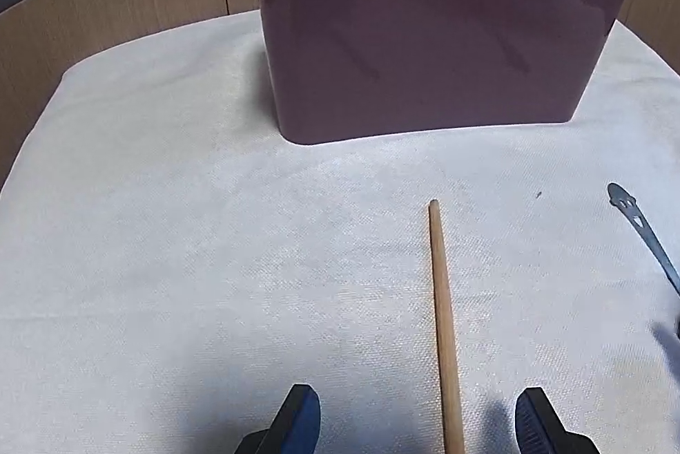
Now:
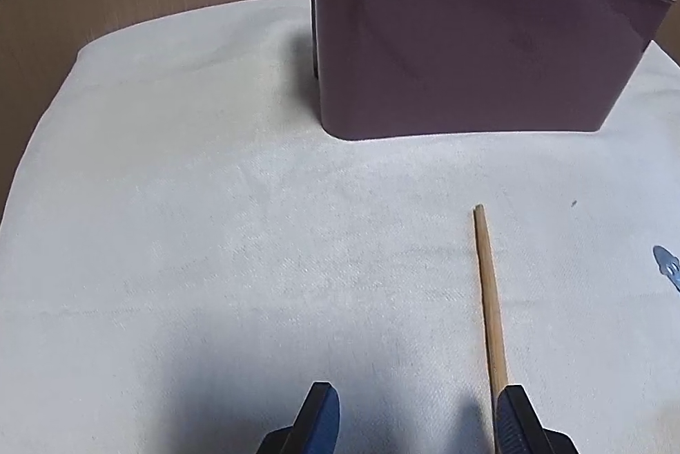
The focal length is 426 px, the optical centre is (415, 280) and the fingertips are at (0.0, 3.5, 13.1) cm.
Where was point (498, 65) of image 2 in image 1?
[450, 58]
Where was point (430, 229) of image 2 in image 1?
[382, 227]
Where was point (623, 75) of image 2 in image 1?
[588, 60]
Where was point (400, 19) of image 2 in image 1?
[342, 18]
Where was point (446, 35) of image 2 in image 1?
[392, 30]
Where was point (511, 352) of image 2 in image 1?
[464, 347]
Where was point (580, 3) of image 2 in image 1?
out of view
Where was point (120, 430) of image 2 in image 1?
[97, 432]
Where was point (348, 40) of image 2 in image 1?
[294, 43]
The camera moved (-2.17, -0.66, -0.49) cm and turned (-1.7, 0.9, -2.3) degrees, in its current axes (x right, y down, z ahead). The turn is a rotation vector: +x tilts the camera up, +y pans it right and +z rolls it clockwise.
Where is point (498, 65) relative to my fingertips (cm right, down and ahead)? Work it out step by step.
In image 1: (450, 58)
Lens distortion: too large to triangulate
Depth by eye ≈ 17.8 cm
Right of the camera ≈ 3.9 cm
Down from the camera ≈ -10.0 cm
From the fingertips = (right, down, depth) − fingertips = (3.9, -10.0, 17.8) − (0.0, 3.5, 13.1) = (3.9, -13.5, 4.7) cm
Would the fingertips close on that exact spot? no
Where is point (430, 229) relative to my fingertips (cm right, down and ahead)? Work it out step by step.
In image 1: (382, 227)
Lens distortion: small
Corrected for the turn = (382, 227) rotated by (1.7, -0.9, 2.3) degrees = (378, 213)
Disparity in x = 378 − 430 = -52 px
Pixels from centre = 378 − 415 = -37 px
Depth = (focal length × move right − pixels from centre × move ahead) / disparity = (426 × (-2.17) − (-37) × (-0.49)) / (-52) = (-924.42 − 18.13) / (-52) = -942.55 / (-52) = 18.1 cm
Right of the camera = (x − centre x) × depth / focal length = (430 − 415) × 18.1 / 426 = 0.6 cm
Down from the camera = (y − centre y) × depth / focal length = (229 − 280) × 18.1 / 426 = -2.2 cm
From the fingertips = (right, down, depth) − fingertips = (0.6, -2.2, 18.1) − (0.0, 3.5, 13.1) = (0.6, -5.7, 5.0) cm
Would the fingertips close on that exact spot? no
